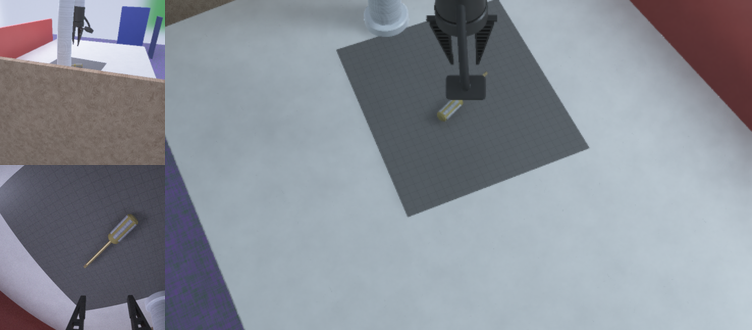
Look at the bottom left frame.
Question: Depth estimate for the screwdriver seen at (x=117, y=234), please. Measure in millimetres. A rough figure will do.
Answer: 207 mm.

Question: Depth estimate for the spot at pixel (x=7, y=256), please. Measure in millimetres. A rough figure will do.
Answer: 312 mm.

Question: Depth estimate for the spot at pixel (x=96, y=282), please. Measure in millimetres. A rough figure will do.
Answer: 309 mm.

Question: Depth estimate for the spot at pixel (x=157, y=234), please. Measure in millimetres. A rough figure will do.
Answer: 219 mm.

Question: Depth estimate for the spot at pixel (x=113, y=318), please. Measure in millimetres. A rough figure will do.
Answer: 411 mm.

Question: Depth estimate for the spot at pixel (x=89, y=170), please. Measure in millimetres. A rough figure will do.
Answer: 179 mm.

